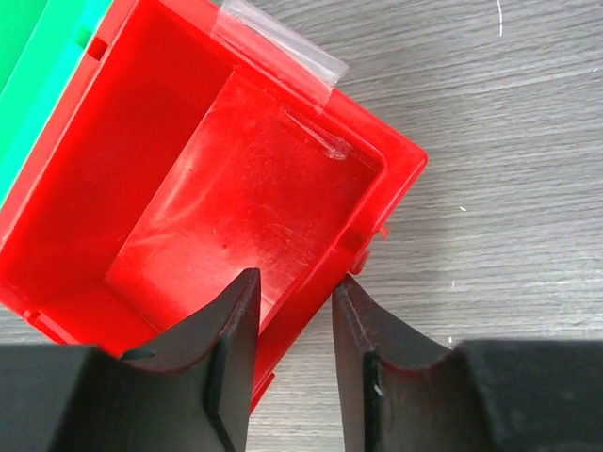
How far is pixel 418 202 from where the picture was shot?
195 millimetres

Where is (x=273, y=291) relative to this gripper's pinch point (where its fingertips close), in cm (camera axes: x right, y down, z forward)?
(-1.2, 1.4, 6.1)

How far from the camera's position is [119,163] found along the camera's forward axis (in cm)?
18.5

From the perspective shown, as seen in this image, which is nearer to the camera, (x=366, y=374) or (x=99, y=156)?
(x=366, y=374)

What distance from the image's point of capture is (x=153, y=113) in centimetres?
18.0

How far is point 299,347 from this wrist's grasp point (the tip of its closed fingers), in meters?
0.079

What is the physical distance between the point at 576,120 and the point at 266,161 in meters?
0.142

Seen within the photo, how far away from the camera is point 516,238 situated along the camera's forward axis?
0.185m

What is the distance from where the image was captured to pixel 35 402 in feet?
0.102

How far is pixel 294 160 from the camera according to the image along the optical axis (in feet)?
0.669

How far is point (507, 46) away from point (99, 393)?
0.206 metres

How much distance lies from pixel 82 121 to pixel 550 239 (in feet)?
0.664

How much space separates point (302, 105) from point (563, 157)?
0.398 feet

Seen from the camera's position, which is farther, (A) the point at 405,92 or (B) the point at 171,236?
(B) the point at 171,236

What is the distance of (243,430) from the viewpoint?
102mm

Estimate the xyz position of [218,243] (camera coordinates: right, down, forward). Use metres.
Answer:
(-0.044, 0.009, 0.217)

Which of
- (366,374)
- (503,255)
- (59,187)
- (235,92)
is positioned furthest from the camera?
(235,92)

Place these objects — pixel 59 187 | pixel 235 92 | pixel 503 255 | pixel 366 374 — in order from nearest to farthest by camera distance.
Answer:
pixel 366 374, pixel 59 187, pixel 503 255, pixel 235 92

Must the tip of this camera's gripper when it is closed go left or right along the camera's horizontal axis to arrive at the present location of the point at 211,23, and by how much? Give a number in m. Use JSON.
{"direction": "left", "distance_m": 0.027}

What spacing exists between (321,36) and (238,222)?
0.336ft

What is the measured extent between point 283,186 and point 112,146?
0.080 metres

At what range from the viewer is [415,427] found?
0.171 ft

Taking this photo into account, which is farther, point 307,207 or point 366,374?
point 307,207

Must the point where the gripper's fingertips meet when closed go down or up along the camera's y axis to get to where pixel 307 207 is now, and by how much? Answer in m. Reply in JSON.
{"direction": "up", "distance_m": 0.029}

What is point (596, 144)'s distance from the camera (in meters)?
0.176

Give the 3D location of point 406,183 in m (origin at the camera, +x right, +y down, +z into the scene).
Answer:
(0.032, -0.013, 0.124)

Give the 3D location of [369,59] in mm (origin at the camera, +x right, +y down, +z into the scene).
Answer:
(33, -80, 197)
